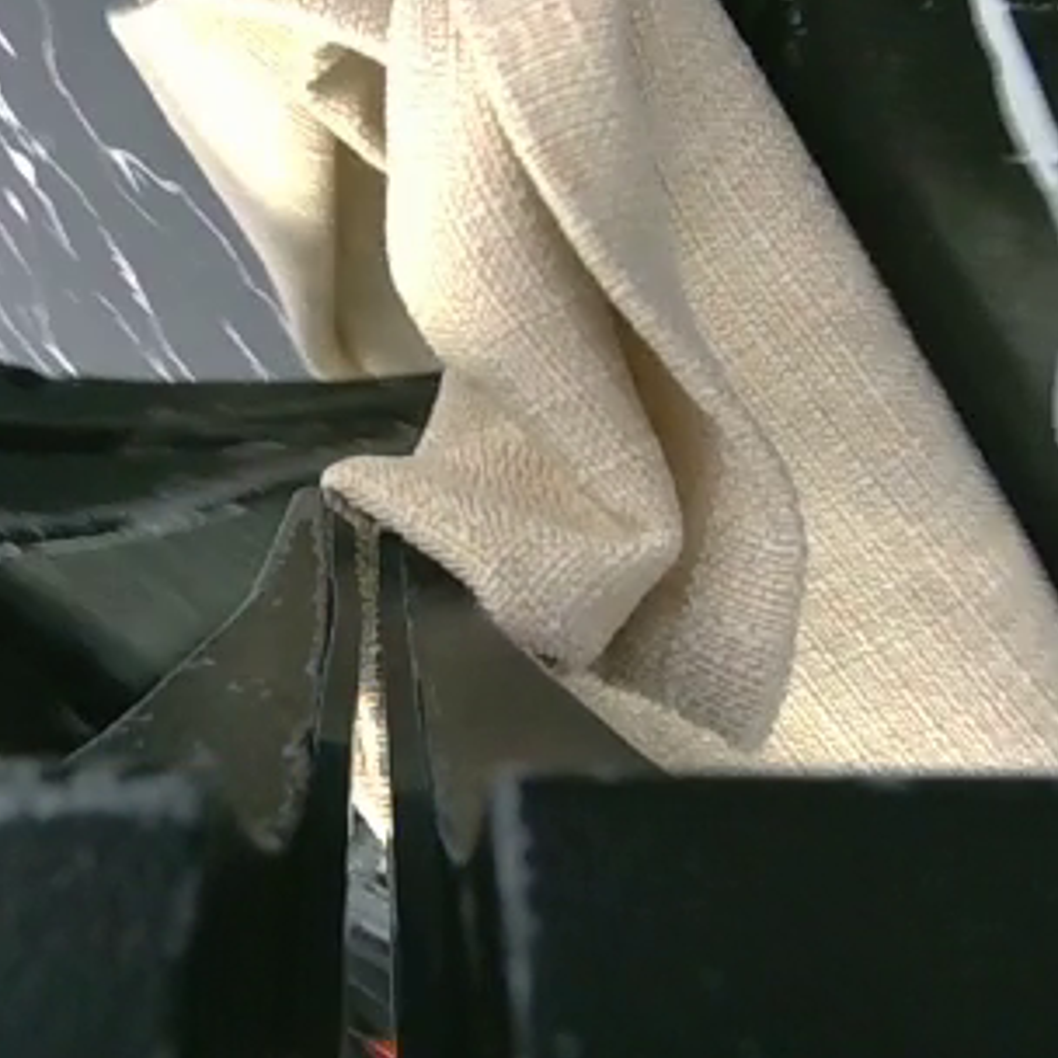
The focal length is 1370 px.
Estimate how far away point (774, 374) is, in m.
0.142
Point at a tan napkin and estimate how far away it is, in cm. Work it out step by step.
Location: (502, 154)
Edges: (372, 517), (855, 240)
Size in pixels = sqrt((855 - 372)^2 + (517 - 240)^2) = 557 px
Actual size ≈ 5.7 cm
Distance from the camera = focal length * actual size / size in pixels = 1370 * 5.7 / 557 = 14.0 cm
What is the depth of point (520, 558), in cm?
12.2
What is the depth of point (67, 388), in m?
0.176
